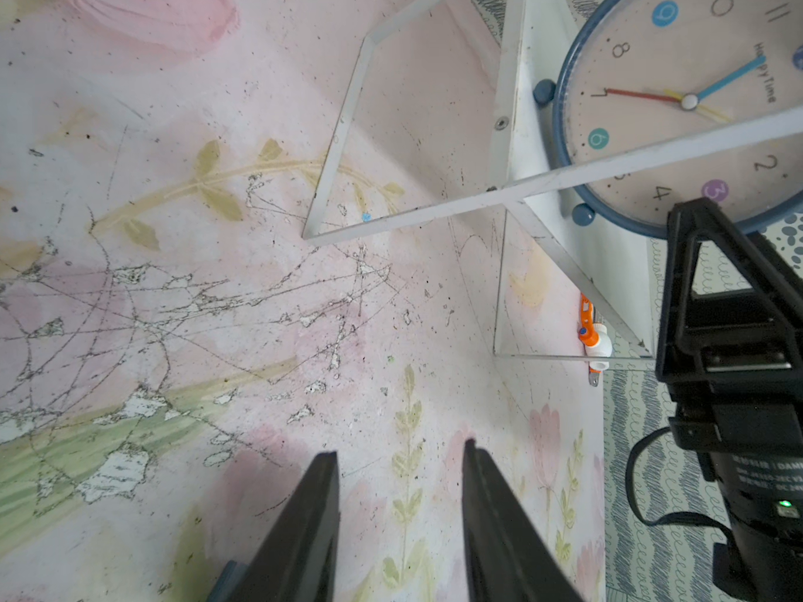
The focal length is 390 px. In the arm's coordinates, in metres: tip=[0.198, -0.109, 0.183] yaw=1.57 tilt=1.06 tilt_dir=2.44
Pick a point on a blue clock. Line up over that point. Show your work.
Blue clock: at (751, 24)
Where the gripper would land: (154, 414)
Gap right in the picture: about 0.131 m
Gap up in the picture: about 0.158 m
Picture right, in the arm's axes = (cos(yaw), sin(yaw)) = (cos(1.57), sin(1.57)) = (0.001, 1.000)
Picture up, in the arm's axes = (-sin(yaw), cos(yaw)) = (-1.000, 0.001)
Move = gap right * picture right + gap up * picture up = 0.131 * (0.001, 1.000) + 0.158 * (-1.000, 0.001) = (-0.158, 0.131) m
Target = tip + move = (0.198, -0.109) + (-0.158, 0.131) = (0.040, 0.022) m
Length of the move = sqrt((-0.158)^2 + 0.131^2) = 0.205 m
Lined up to begin with (within 0.02 m)? 0.205 >= 0.02, so no
